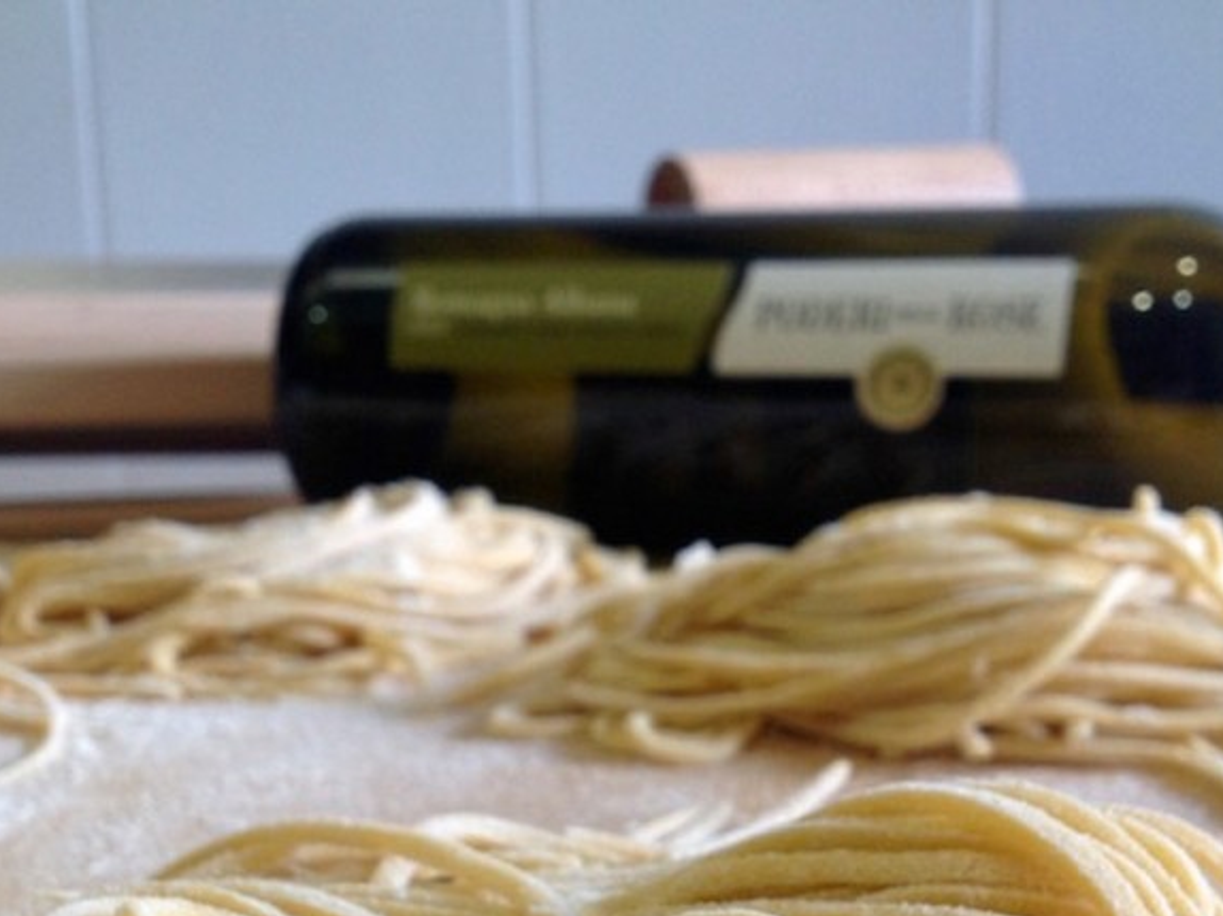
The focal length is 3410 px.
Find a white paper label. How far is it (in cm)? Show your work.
Pixel: (900, 320)
Edge pixels: (721, 329), (1070, 305)
Size in pixels = sqrt((1070 - 721)^2 + (329 - 305)^2) = 350 px
Real size: about 7.1 cm
Distance = focal length * real size / size in pixels = 3410 * 7.1 / 350 = 69.2 cm
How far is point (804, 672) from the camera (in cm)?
59.7
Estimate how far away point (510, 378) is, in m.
0.708
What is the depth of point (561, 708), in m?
0.619
